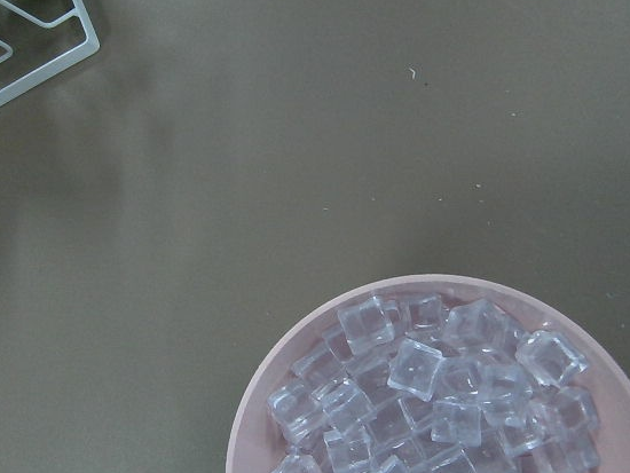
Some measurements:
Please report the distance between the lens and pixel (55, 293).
15.2 inches.
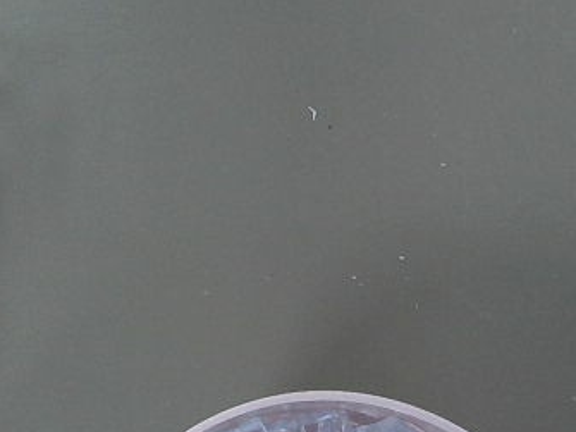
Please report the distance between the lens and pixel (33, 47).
17.0 inches.
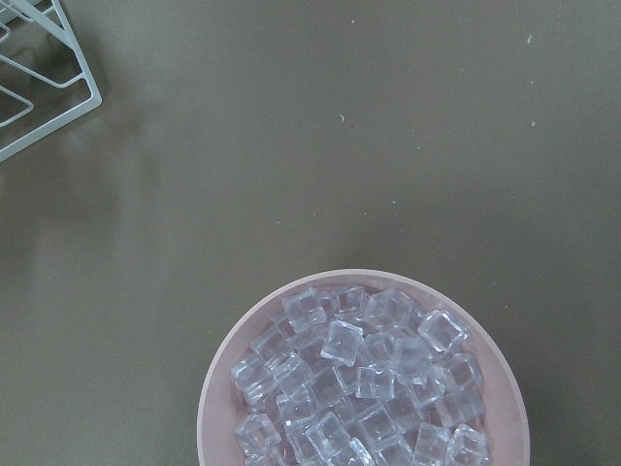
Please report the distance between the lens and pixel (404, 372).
12.0 inches.
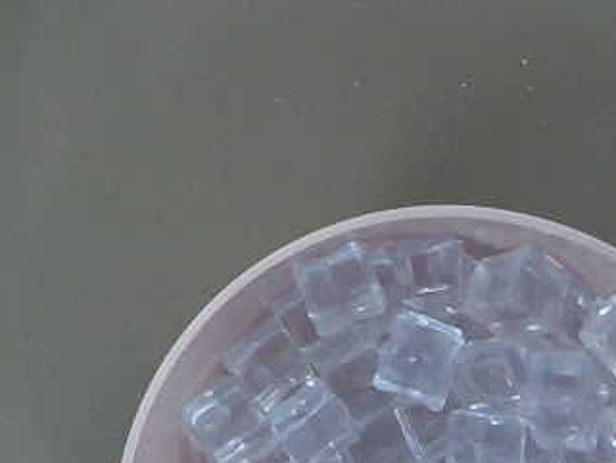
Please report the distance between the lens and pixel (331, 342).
11.8 inches.
